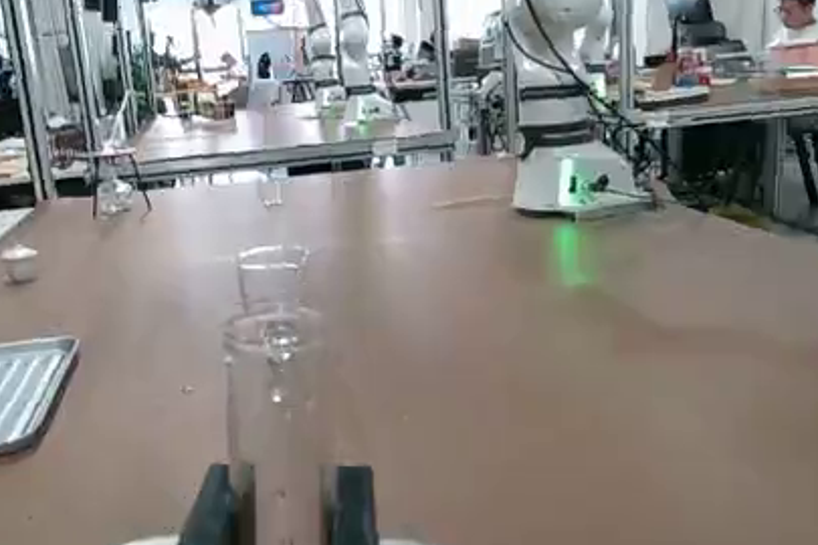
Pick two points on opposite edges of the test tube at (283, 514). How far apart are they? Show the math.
Physical size: about 1.4 cm
Edge pixels: (240, 516), (321, 514)
Size in the image = sqrt((321 - 240)^2 + (516 - 514)^2) = 81 px
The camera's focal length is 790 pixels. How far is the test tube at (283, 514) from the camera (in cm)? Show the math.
Distance = focal length * physical size / size in the image = 790 * 1.4 / 81 = 13.7 cm
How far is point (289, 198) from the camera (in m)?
1.644
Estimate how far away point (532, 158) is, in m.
1.311
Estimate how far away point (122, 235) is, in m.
1.418
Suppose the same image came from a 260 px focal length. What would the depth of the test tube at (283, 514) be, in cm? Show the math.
Distance = focal length * physical size / size in the image = 260 * 1.4 / 81 = 4.5 cm
